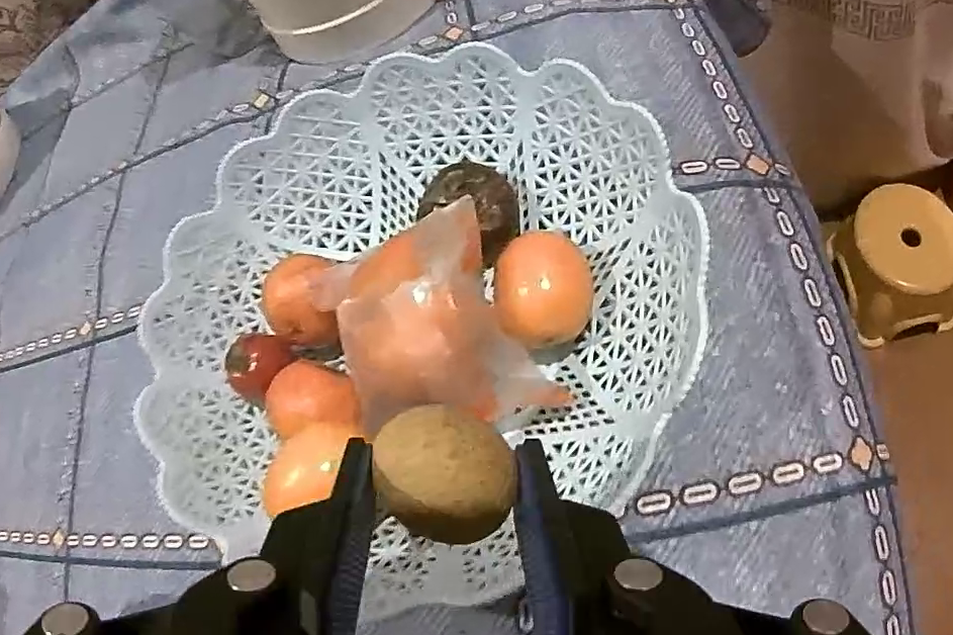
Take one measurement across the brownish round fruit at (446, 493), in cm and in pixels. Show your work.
Real size ≈ 2.7 cm
Endpoints: (441, 404), (449, 545)
Size in pixels = √((449 − 441)² + (545 − 404)²) = 141 px
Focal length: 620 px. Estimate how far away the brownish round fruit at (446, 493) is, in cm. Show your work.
Distance from the camera = focal length × real size ÷ size in pixels = 620 × 2.7 ÷ 141 = 11.9 cm
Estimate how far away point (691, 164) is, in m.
0.245
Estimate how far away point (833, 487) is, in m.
0.172
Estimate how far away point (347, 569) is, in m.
0.086
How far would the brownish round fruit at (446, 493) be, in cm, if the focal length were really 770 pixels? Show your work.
Distance from the camera = focal length × real size ÷ size in pixels = 770 × 2.7 ÷ 141 = 14.7 cm
